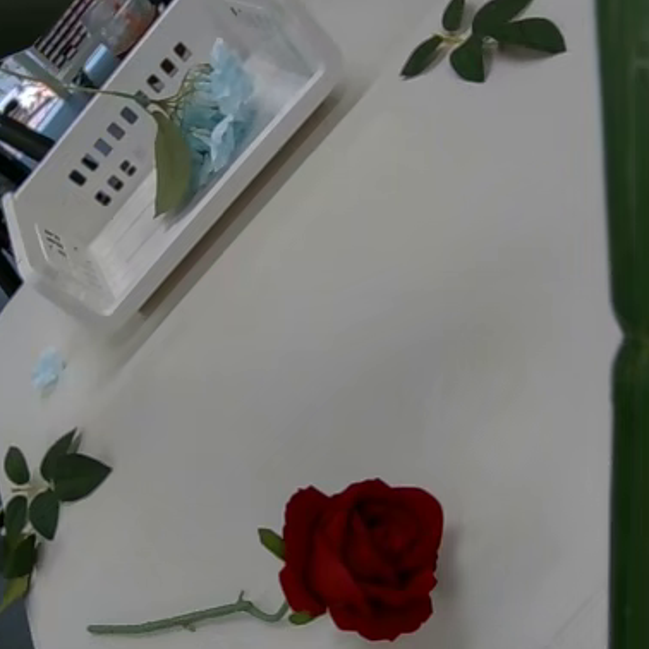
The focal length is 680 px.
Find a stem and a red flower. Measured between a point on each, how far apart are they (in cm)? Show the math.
Stem: at (241, 605), depth ≈ 43.4 cm
Red flower: at (375, 560), depth ≈ 32.7 cm
Offset across the image ≈ 9.4 cm
Depth offset = 43.4 - 32.7 = 10.7 cm
Distance = √(offset across the image² + depth offset²) = √(9.4² + 10.7²) = 14.2 cm
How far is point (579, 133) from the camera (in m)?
0.450
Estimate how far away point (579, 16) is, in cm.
50.6
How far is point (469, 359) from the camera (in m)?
0.418
